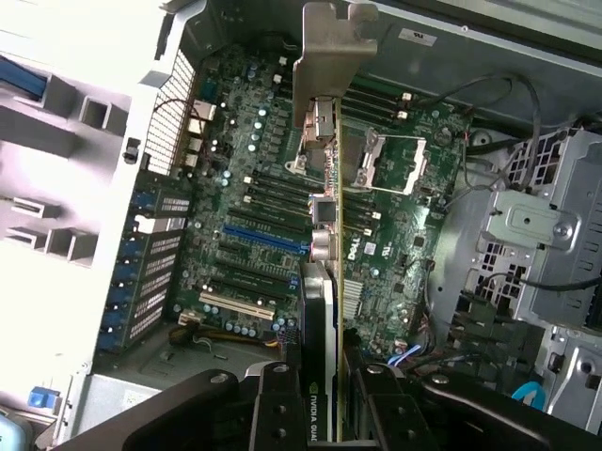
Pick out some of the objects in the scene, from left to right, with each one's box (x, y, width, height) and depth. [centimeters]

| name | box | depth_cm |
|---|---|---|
| blue plastic object | [0, 56, 47, 45] | 35.1 |
| blue plastic object | [28, 386, 32, 23] | 28.7 |
| blue plastic object | [97, 333, 22, 17] | 31.1 |
| blue plastic object | [102, 310, 25, 17] | 30.6 |
| blue plastic object | [107, 287, 27, 17] | 30.6 |
| blue plastic object | [113, 262, 28, 19] | 30.6 |
| blue plastic object | [119, 239, 26, 18] | 31.0 |
| blue plastic object | [131, 192, 26, 18] | 30.8 |
| green motherboard | [167, 45, 303, 313] | 42.4 |
| blue plastic object | [200, 80, 18, 23] | 41.1 |
| blue plastic object | [222, 225, 87, 30] | 42.4 |
| blue plastic object | [512, 381, 35, 30] | 29.5 |

